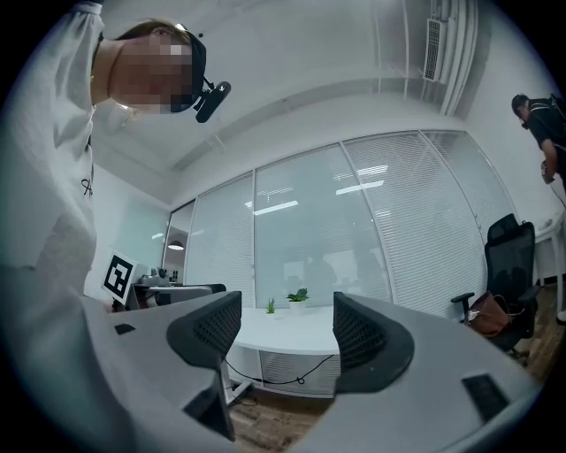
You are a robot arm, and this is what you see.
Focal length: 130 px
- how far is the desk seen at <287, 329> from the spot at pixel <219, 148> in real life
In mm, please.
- 2748 mm
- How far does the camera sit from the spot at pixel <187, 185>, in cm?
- 218.0 cm
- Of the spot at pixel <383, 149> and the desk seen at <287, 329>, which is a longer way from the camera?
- the spot at pixel <383, 149>
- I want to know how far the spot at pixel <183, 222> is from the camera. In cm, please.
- 191.3 cm
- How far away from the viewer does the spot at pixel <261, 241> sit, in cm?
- 122.3 cm
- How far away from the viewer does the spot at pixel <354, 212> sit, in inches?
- 40.3 in
